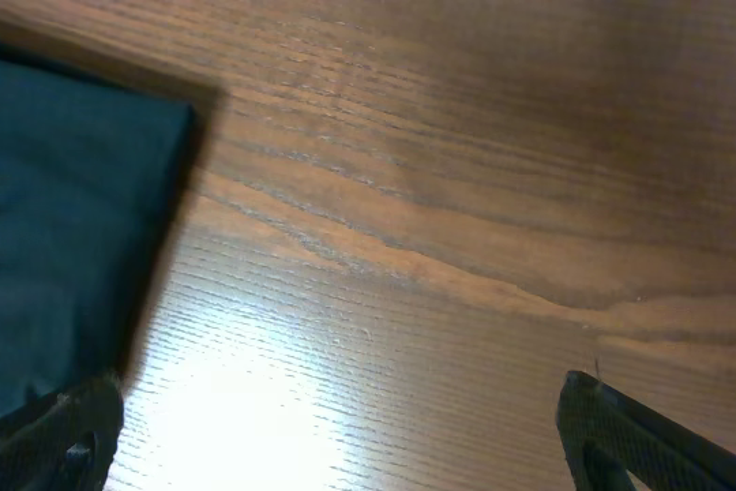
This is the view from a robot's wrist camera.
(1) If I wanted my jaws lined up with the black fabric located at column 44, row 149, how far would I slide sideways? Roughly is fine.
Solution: left 16 centimeters
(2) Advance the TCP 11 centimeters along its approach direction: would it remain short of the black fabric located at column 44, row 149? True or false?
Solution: true
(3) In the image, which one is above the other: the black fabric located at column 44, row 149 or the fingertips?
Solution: the black fabric located at column 44, row 149
